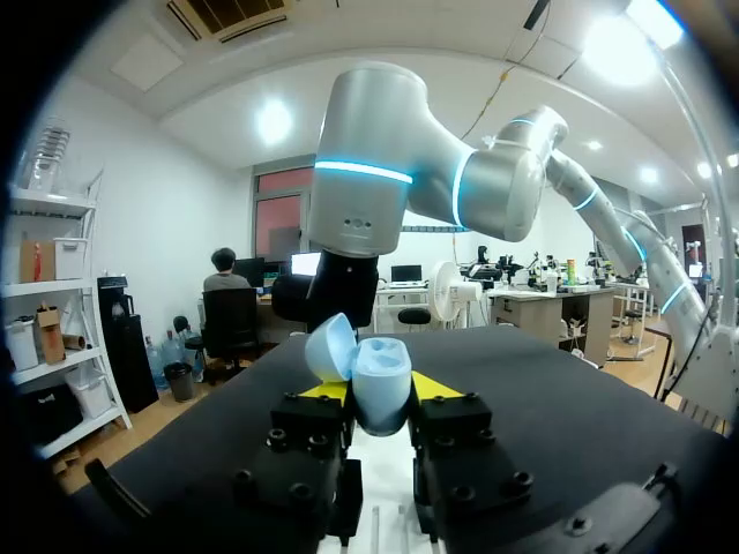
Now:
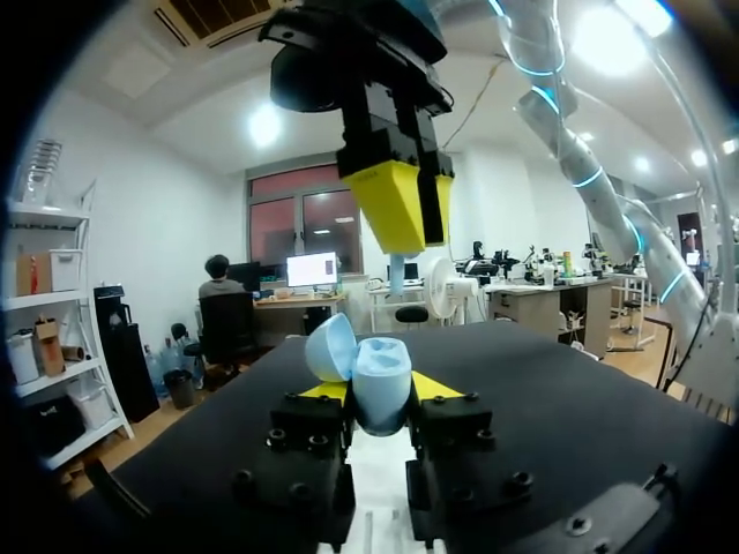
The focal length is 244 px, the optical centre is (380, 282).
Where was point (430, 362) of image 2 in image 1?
[430, 363]
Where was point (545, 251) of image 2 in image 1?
[549, 257]
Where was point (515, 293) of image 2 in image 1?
[518, 299]
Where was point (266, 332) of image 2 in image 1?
[267, 329]
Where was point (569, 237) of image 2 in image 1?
[574, 244]
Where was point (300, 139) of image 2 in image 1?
[309, 137]
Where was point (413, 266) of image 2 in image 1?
[417, 267]
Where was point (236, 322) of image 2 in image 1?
[238, 317]
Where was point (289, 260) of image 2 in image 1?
[293, 257]
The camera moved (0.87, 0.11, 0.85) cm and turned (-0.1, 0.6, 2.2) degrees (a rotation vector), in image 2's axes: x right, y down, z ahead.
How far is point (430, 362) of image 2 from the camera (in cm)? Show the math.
In image 1: (430, 363)
Lens distortion: small
Without the rotation = (430, 363) rotated by (0.1, -0.6, -2.2) degrees = (430, 360)
Disparity in y = 360 - 362 = -2 px, too small to triangulate
Depth by eye ~ 43.5 cm
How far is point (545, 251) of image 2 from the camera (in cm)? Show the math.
In image 1: (549, 257)
Lens distortion: too large to triangulate
Depth by eye ~ 203.7 cm
